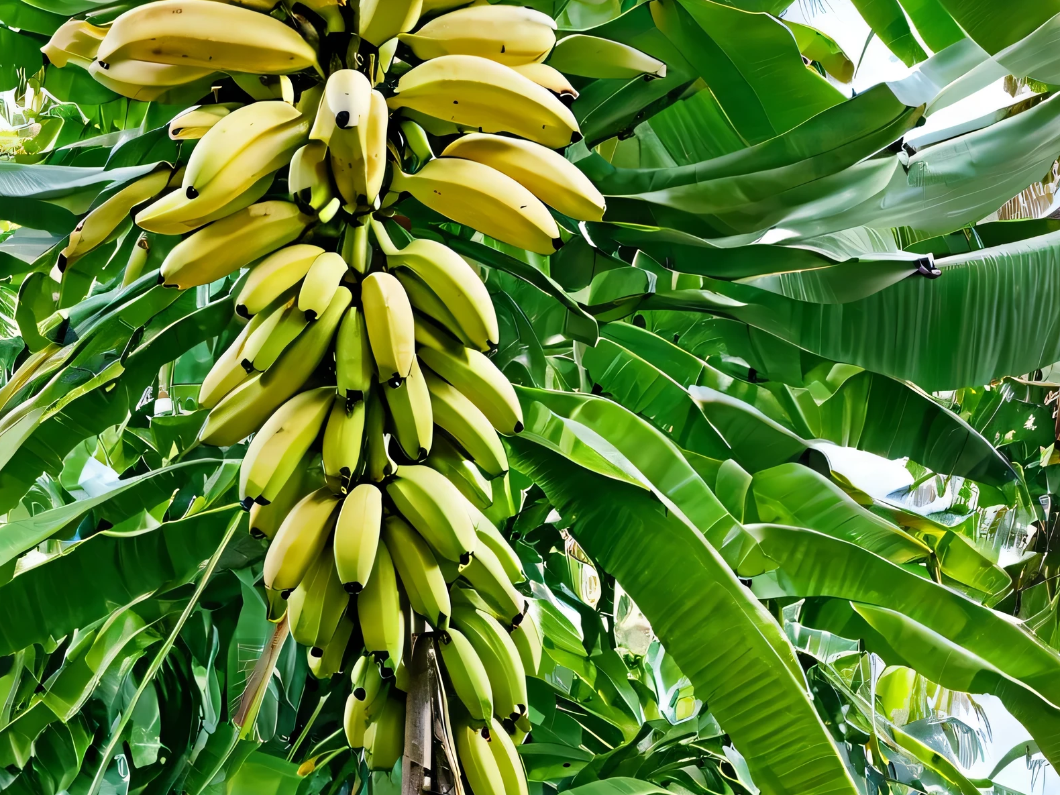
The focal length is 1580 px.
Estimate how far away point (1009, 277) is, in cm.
149.8
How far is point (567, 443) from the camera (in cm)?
148.8
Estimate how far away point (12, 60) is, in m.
1.868
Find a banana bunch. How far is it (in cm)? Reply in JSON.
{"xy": [324, 155], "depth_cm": 135.9}
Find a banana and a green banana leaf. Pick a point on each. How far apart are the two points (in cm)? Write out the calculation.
Banana: at (207, 39), depth ≈ 136.4 cm
Green banana leaf: at (712, 646), depth ≈ 136.6 cm
Gap in the image plane ≈ 68.5 cm
Depth gap = 136.6 - 136.4 = 0.2 cm
Distance = √(gap in the image plane² + depth gap²) = √(68.5² + 0.2²) = 68.5 cm
